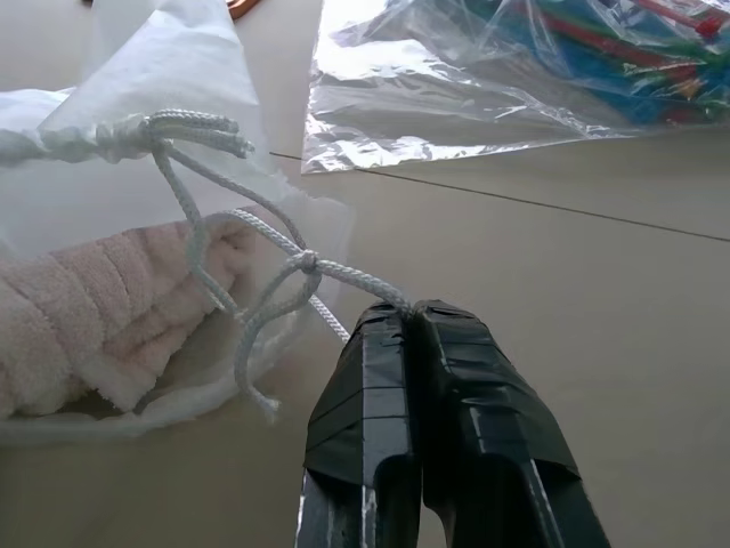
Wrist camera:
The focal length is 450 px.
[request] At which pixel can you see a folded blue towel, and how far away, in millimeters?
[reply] not in this picture
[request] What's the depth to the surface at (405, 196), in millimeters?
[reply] 200
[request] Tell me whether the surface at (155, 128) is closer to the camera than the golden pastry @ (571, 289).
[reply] not in the image
